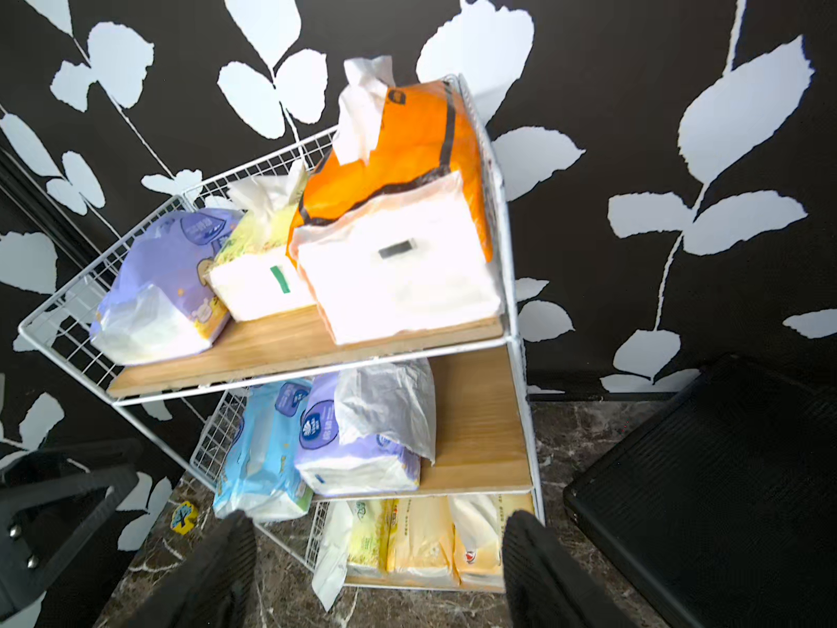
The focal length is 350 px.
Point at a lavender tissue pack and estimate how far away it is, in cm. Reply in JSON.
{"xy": [160, 312], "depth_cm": 22.7}
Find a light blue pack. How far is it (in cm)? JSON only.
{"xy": [261, 487], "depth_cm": 30.3}
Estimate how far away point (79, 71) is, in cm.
44.4
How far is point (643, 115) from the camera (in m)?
0.33
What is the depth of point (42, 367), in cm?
61.1
